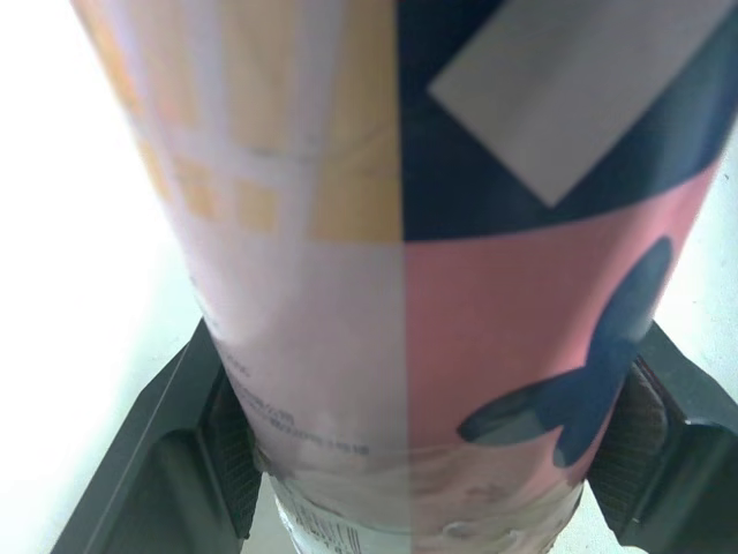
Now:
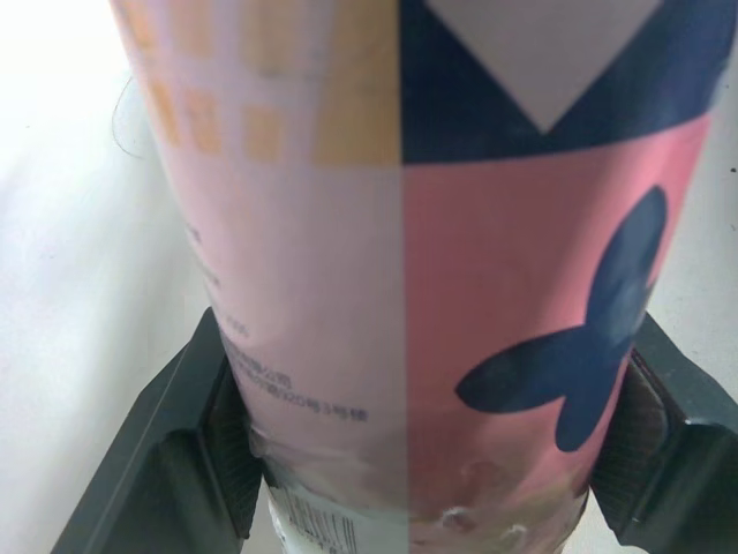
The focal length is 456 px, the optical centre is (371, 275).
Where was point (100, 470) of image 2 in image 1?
on the gripper
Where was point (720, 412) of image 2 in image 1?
on the gripper
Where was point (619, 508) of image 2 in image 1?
on the gripper
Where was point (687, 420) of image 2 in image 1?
on the gripper
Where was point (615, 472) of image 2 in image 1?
on the gripper
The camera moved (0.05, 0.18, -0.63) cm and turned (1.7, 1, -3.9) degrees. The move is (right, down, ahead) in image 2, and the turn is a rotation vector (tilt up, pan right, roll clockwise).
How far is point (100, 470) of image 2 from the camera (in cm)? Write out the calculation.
In image 1: it moves with the camera, so can't triangulate
Depth by eye ≈ 5.6 cm
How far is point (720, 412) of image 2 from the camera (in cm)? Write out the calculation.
In image 1: it moves with the camera, so can't triangulate
Depth by eye ≈ 5.5 cm
